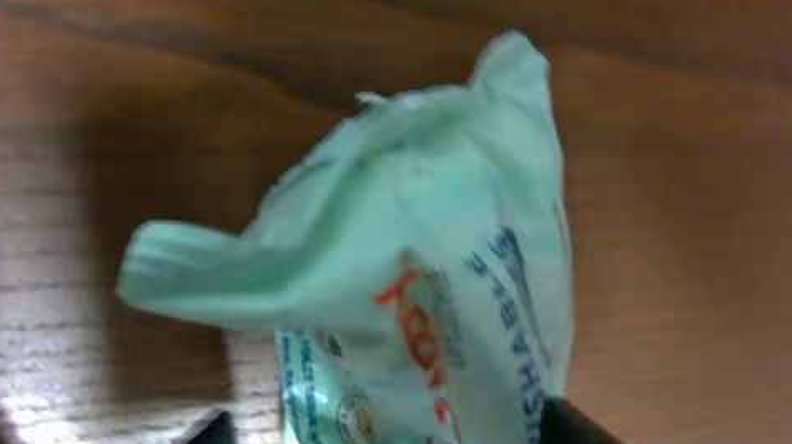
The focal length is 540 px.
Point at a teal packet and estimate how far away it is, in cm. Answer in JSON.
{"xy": [398, 260], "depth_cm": 8.6}
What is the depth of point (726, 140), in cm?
13.3
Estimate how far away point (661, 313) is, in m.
0.139
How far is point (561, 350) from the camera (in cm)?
12.1
